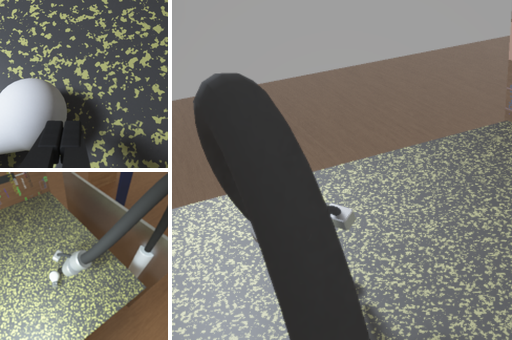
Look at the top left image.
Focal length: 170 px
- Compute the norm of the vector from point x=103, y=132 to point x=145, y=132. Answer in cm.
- The distance is about 3.5 centimeters.
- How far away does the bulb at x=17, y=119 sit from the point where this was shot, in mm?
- Around 102 millimeters.
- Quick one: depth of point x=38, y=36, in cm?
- It's about 17.8 centimeters away.
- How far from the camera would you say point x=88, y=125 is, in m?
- Maybe 0.149 meters.
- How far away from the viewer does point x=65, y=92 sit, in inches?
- About 6.2 inches from the camera.
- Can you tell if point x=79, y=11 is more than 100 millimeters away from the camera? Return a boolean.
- true
